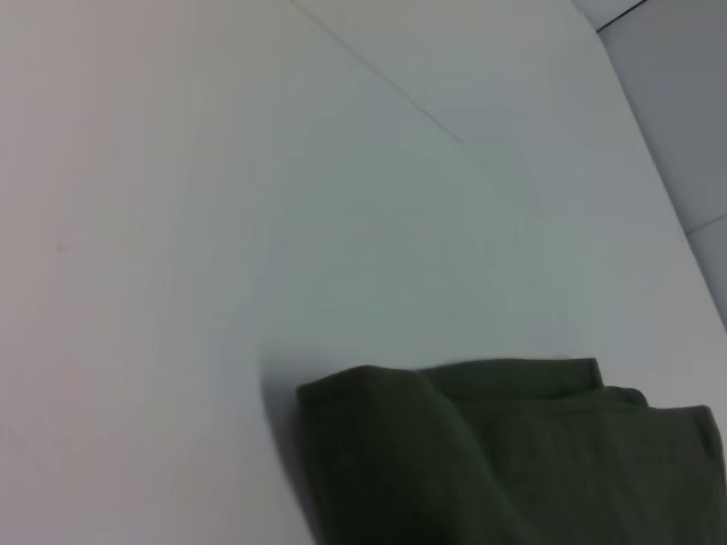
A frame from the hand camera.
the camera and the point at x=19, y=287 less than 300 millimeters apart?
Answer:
Yes.
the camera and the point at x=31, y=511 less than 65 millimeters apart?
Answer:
No.
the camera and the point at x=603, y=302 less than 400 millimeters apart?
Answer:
No.
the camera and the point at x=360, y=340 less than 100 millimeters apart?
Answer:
No.
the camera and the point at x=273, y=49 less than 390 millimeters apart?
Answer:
Yes.
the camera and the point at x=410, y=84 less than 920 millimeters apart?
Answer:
Yes.
